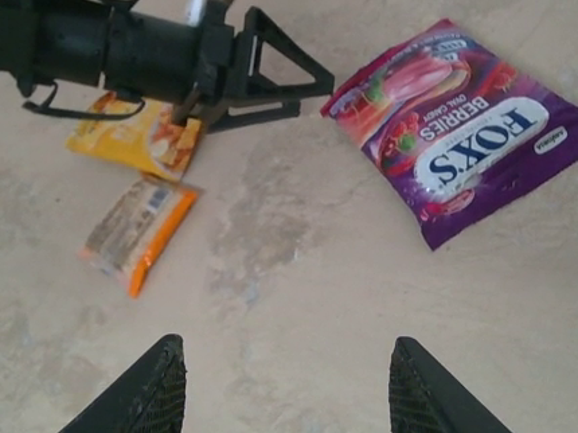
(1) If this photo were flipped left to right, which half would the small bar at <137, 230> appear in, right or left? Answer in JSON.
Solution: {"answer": "right"}
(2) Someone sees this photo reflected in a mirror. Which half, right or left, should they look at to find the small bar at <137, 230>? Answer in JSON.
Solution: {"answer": "right"}
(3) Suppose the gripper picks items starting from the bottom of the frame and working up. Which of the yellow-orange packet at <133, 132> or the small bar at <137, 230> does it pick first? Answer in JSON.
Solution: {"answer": "the small bar"}
